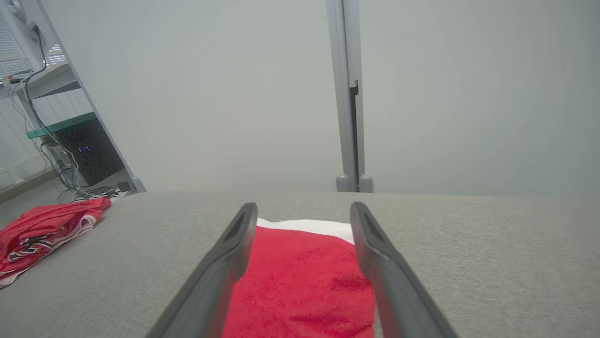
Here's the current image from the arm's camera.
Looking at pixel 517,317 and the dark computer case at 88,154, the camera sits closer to pixel 517,317.
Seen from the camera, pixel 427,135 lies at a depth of 22.3 inches.
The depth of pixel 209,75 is 26.4 inches.
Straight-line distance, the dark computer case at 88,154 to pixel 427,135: 90.2 inches.
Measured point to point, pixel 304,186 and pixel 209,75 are 17.4 inches apart.
